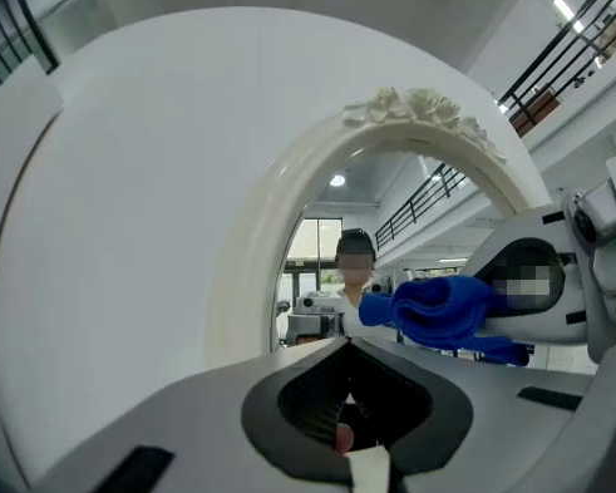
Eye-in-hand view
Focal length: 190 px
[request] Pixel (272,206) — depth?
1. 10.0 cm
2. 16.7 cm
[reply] 2
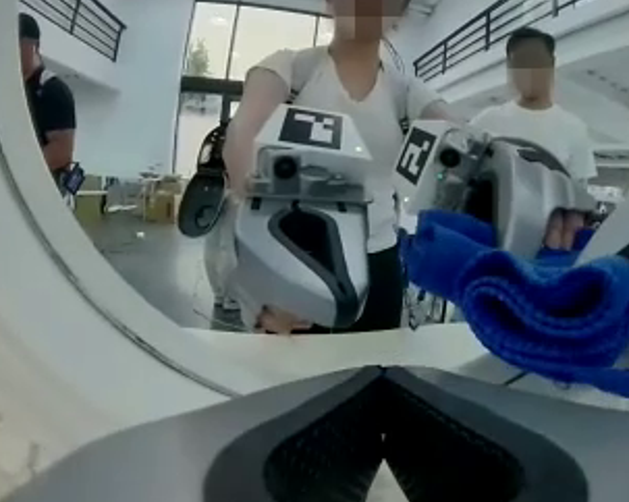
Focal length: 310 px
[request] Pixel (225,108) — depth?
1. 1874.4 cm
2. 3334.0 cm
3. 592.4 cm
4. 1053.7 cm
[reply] 3
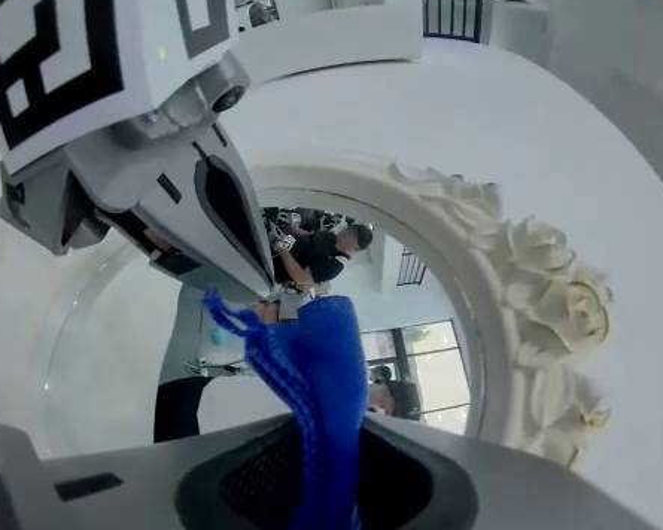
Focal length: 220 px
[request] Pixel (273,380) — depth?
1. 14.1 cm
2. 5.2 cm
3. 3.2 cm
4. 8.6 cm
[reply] 4
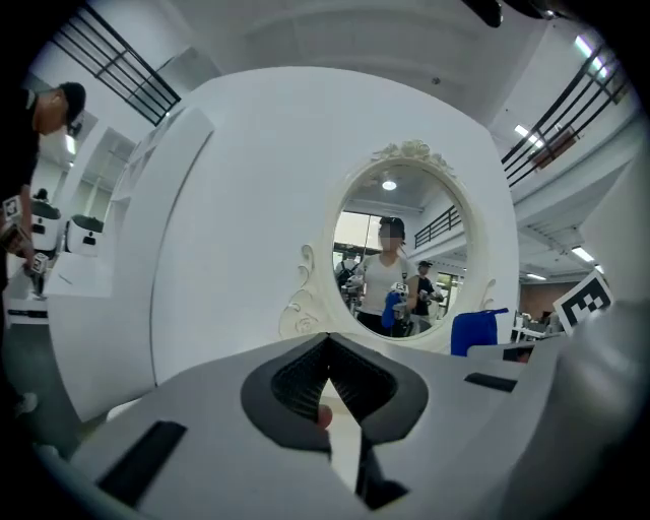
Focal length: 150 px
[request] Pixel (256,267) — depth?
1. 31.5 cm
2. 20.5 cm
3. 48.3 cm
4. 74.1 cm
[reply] 3
